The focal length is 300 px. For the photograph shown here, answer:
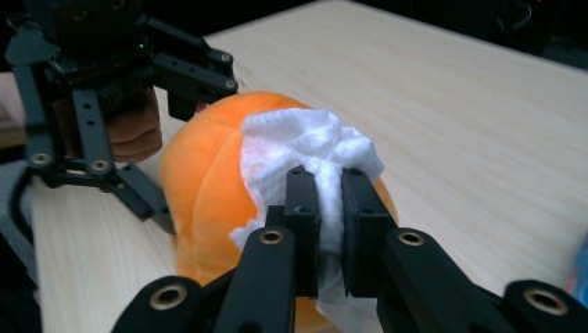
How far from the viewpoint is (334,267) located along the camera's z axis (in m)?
0.088

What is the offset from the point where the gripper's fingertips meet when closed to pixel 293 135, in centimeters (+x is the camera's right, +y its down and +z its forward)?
(-0.9, -2.0, 0.1)

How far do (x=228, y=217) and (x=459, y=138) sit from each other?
28.3cm

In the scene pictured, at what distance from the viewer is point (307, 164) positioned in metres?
0.103

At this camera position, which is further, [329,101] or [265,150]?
[329,101]

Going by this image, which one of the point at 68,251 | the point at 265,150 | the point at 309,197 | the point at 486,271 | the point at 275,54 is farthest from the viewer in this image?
the point at 275,54

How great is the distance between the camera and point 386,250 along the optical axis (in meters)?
0.068

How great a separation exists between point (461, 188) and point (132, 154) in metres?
0.265

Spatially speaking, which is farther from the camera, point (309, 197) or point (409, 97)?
point (409, 97)

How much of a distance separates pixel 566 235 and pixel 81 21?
33.0cm

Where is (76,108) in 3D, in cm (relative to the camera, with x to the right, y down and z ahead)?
(-10.3, -2.8, 14.2)

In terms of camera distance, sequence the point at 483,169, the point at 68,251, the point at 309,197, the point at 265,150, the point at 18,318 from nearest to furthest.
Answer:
the point at 309,197
the point at 265,150
the point at 68,251
the point at 483,169
the point at 18,318

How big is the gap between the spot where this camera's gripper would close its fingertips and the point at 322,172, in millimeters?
15

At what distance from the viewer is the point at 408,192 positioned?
26.1 centimetres

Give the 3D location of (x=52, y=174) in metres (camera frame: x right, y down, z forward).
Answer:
(-0.106, 0.003, 0.131)

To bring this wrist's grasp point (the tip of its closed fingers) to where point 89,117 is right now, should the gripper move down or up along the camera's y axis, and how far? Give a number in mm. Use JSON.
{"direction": "up", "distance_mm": 32}

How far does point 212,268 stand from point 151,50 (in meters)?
0.128

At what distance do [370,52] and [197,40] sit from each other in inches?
13.20

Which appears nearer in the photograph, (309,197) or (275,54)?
(309,197)

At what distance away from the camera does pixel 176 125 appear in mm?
358

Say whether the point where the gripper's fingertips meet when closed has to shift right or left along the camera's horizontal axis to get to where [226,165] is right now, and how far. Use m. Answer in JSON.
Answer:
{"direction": "left", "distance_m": 0.033}

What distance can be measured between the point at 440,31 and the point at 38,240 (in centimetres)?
59.1

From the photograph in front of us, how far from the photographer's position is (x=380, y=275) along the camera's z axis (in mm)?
75

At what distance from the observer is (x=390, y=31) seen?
50.5 centimetres

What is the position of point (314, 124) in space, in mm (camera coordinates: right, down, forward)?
(8, -16, 114)

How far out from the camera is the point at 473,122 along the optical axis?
1.052ft

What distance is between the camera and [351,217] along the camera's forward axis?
0.260ft
